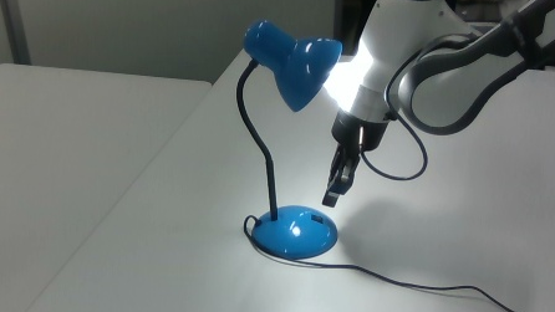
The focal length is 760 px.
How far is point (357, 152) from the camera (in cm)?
110.5
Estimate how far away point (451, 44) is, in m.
0.953
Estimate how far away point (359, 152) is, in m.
1.105
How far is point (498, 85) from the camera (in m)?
0.894
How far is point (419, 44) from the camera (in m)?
0.988
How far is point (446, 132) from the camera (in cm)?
95.1
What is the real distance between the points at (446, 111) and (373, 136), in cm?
17.7
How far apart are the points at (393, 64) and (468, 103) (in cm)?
13.4
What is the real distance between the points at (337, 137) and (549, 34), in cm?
33.0
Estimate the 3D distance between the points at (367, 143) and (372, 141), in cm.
0.8
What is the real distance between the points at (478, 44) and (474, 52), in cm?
1.2
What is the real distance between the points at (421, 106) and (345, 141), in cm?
18.4
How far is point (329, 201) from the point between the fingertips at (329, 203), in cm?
1.7
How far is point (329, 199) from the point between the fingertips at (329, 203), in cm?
2.2
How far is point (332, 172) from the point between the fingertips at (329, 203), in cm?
7.3
